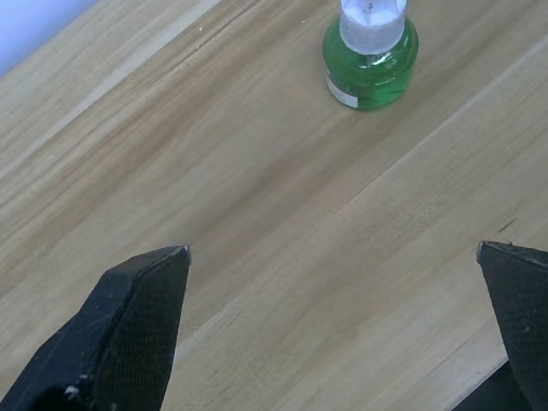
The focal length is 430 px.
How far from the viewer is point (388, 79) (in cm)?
19.5

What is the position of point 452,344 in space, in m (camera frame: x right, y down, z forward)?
(0.086, 0.067, 0.195)

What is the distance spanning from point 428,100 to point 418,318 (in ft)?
0.374

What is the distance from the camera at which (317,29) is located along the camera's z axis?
247 millimetres

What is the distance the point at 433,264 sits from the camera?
20.5 cm

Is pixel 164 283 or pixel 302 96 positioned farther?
pixel 302 96

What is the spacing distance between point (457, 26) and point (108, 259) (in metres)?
0.232

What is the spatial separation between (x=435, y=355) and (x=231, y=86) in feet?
0.599

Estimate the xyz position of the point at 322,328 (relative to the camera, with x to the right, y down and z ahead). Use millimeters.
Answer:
(24, 62, 210)

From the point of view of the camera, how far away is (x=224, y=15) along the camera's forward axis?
0.265 meters

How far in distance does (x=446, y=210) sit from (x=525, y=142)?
0.176 feet

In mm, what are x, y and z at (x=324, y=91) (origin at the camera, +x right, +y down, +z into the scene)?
(28, -63, 236)

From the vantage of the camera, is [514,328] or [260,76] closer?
[514,328]

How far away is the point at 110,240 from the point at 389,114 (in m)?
0.169

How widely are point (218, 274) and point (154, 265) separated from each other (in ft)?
0.481

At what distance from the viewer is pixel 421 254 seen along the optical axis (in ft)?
0.680

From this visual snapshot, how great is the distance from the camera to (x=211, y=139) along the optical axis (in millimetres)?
247

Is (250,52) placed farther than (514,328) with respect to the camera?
Yes

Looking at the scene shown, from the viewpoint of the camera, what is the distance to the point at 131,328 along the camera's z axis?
68 millimetres

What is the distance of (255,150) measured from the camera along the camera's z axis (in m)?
0.239

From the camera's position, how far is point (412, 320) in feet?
0.662
